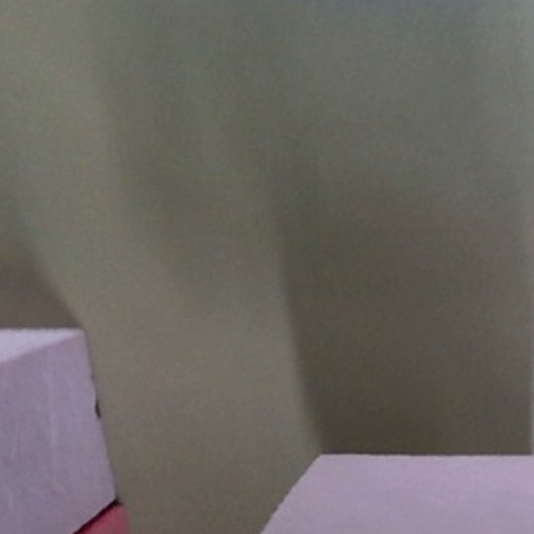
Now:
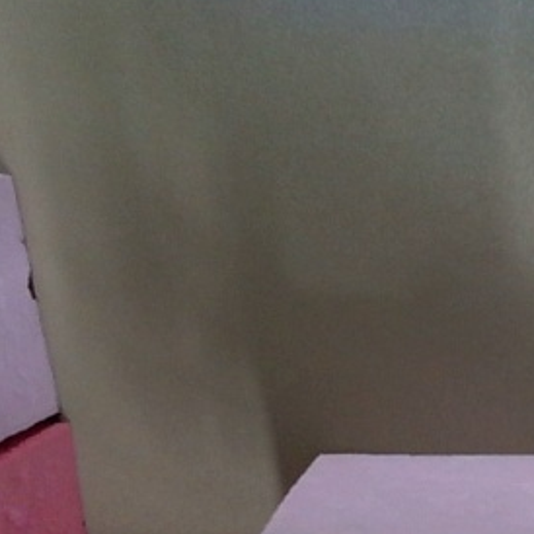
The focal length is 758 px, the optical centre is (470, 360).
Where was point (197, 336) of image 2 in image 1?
[221, 448]
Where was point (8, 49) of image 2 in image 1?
[84, 243]
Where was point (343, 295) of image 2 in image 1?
[330, 424]
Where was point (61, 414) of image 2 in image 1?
[117, 500]
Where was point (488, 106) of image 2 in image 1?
[434, 300]
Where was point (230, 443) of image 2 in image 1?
[245, 524]
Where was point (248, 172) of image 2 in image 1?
[260, 336]
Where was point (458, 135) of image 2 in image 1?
[413, 318]
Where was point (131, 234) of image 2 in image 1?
[173, 375]
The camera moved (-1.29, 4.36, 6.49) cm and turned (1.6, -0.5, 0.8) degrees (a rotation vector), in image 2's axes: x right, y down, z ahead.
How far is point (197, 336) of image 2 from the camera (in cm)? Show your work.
Same point in image 1: (221, 448)
Lens distortion: small
Corrected for the turn = (221, 448) rotated by (-1.6, 0.5, -0.8) degrees = (229, 473)
Parallax in y = 473 - 336 = 137 px
Pixels from centre = 473 - 360 = 113 px
Depth = (focal length · move down - pixels from centre · move ahead) / parallax = (758 · 4.36 - 113 · 6.49) / 137 = (3304.88 - 733.37) / 137 = 2571.51 / 137 = 18.8 cm
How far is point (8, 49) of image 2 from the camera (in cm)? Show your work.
Same point in image 1: (84, 243)
Lens distortion: small
Corrected for the turn = (84, 243) rotated by (-1.6, 0.5, -0.8) degrees = (92, 270)
Parallax in y = 270 - 49 = 221 px
Pixels from centre = 270 - 360 = -90 px
Depth = (focal length · move down - pixels from centre · move ahead) / parallax = (758 · 4.36 - (-90) · 6.49) / 221 = (3304.88 - (-584.1)) / 221 = 3888.98 / 221 = 17.6 cm
